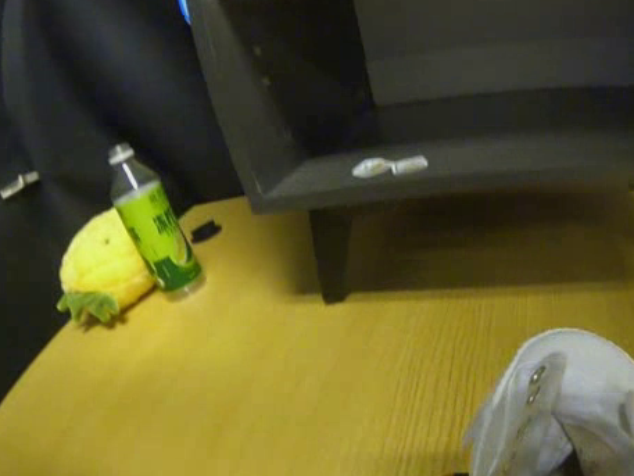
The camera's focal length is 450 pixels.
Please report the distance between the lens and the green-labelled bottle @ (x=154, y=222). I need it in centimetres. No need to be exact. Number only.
48
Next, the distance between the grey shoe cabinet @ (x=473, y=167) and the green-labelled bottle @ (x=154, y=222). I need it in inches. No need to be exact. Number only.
14
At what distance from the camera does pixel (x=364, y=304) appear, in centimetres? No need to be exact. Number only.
38
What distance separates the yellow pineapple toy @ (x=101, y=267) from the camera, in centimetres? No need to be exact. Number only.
52
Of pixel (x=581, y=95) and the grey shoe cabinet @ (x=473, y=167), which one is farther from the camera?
pixel (x=581, y=95)
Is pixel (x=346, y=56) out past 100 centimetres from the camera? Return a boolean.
false
